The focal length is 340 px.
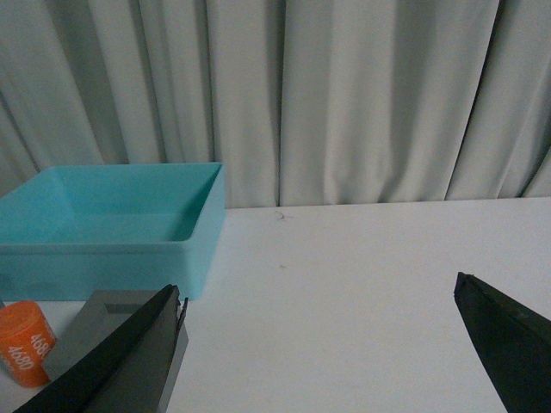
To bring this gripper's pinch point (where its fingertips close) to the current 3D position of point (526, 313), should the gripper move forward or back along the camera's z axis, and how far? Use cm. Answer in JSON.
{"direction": "back", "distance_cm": 2.1}

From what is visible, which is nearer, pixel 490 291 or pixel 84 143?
pixel 490 291

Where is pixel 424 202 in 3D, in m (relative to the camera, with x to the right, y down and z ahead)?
(0.283, -0.015, 0.654)

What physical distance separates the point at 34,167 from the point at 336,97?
1.759 ft

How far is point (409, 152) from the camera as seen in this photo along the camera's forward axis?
592mm

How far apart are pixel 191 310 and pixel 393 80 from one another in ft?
1.49

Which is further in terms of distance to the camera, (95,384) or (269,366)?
(269,366)

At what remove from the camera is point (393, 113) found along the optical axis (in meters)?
0.57

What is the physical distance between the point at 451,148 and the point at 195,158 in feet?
1.44

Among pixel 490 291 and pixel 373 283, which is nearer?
pixel 490 291

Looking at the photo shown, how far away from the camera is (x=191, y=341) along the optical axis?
400 millimetres

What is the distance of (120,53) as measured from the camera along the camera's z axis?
0.49m

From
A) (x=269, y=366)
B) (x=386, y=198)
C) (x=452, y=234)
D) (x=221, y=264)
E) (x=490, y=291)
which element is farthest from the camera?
(x=386, y=198)

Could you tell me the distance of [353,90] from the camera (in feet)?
1.76

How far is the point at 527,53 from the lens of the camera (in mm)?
494

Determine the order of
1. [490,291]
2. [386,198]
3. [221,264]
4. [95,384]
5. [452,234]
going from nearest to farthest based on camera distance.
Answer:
[95,384], [490,291], [221,264], [452,234], [386,198]

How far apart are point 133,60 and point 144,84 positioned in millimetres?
37

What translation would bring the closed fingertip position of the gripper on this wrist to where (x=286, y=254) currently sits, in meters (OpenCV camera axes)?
(0.008, 0.045, 0.432)

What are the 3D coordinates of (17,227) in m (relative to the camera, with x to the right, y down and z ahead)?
(-0.390, 0.026, 0.512)

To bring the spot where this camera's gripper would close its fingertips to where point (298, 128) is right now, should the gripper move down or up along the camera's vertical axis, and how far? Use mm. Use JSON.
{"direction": "up", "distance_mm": 156}

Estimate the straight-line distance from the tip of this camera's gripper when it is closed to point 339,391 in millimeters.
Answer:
297

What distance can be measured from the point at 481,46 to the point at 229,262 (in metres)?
0.49

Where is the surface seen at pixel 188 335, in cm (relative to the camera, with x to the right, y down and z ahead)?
(-10.5, 14.9, 40.8)

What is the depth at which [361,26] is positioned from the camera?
48.6cm

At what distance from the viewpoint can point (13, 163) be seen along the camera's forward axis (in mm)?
602

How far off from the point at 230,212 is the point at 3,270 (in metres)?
0.34

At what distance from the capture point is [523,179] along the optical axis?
2.093 ft
